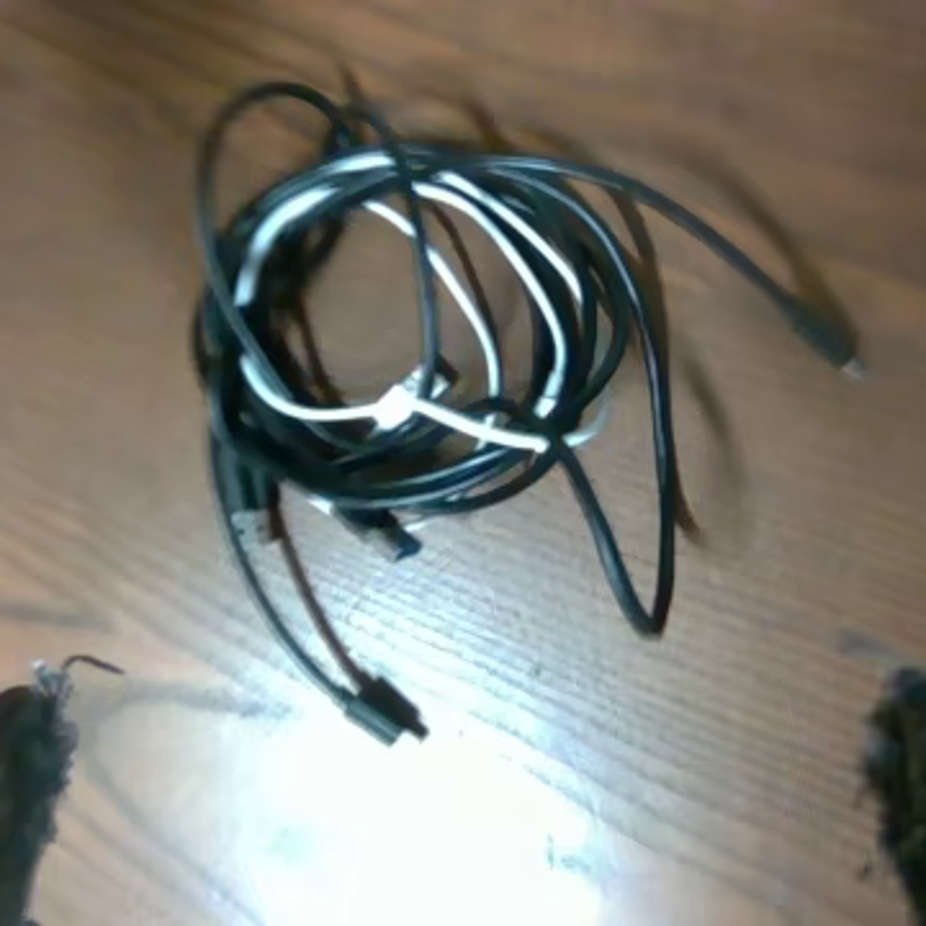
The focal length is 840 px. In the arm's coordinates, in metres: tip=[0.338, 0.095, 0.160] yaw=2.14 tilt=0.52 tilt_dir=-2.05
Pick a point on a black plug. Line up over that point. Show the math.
Black plug: pixel (381, 711)
Where the gripper would land: (597, 579)
Gap right in the picture ≈ -0.071 m
Gap up in the picture ≈ -0.048 m
Picture right, in the arm's axes = (cos(yaw), sin(yaw)) = (cos(2.14), sin(2.14)) = (-0.539, 0.842)
Picture up, in the arm's axes = (-sin(yaw), cos(yaw)) = (-0.842, -0.539)
Move = gap right · picture right + gap up · picture up = -0.071 · (-0.539, 0.842) + (-0.048) · (-0.842, -0.539) = (0.079, -0.034) m
New position = tip + move = (0.338, 0.095) + (0.079, -0.034) = (0.417, 0.061) m
Length of the move = √(0.079² + (-0.034)²) = 0.086 m
Lined up before moving (within 0.02 m)? 0.086 ≥ 0.02, so no
